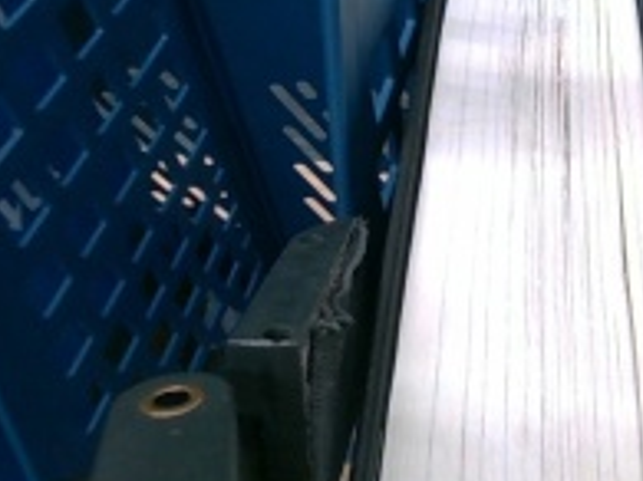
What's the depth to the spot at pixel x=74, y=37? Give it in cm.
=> 18.2 centimetres
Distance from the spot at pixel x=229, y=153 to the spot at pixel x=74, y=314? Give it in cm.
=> 8.8 centimetres
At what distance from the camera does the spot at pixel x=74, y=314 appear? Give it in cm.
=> 18.9 centimetres
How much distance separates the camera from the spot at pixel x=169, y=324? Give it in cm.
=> 23.6 centimetres
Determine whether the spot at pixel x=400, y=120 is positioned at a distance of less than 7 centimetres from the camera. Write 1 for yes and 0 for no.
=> 0
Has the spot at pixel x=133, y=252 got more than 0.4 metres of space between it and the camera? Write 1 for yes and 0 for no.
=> 0
